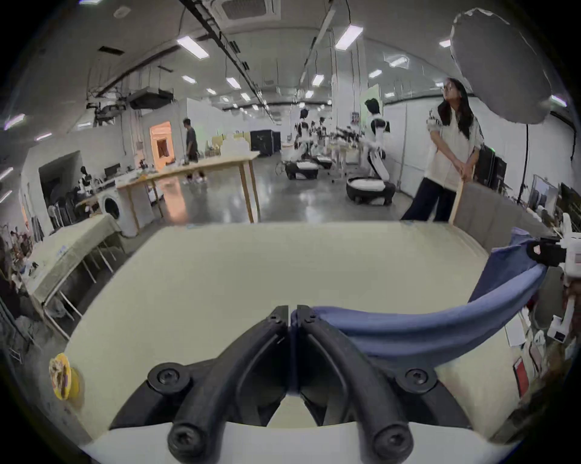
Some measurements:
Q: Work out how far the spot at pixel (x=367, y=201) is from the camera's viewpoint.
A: The spot at pixel (x=367, y=201) is at a depth of 2.26 meters.
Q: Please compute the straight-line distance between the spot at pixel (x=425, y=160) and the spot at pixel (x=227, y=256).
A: Measured in 3D, the distance from the spot at pixel (x=425, y=160) to the spot at pixel (x=227, y=256) is 3.07 meters.
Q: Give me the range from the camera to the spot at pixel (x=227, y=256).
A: The spot at pixel (x=227, y=256) is at a depth of 0.68 meters.
